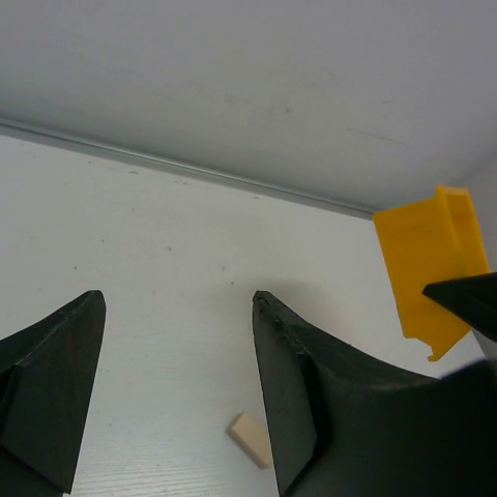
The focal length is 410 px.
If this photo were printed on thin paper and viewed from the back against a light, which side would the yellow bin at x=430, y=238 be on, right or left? Left
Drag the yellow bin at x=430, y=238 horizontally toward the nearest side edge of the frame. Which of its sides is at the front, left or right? Right
